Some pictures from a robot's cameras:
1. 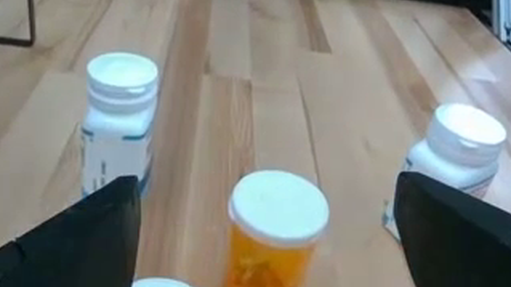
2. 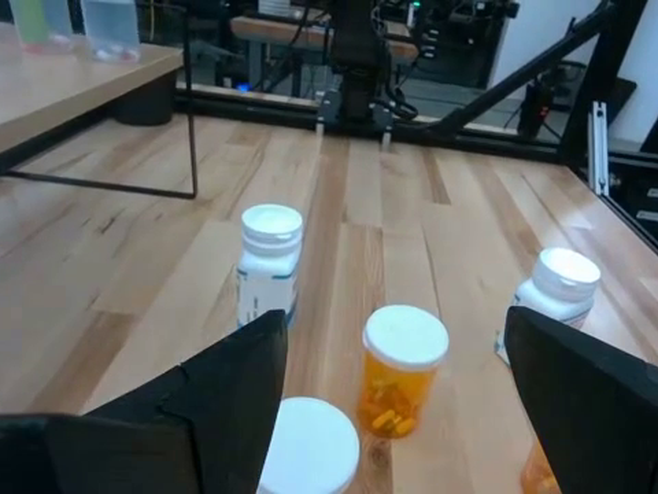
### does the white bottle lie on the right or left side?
right

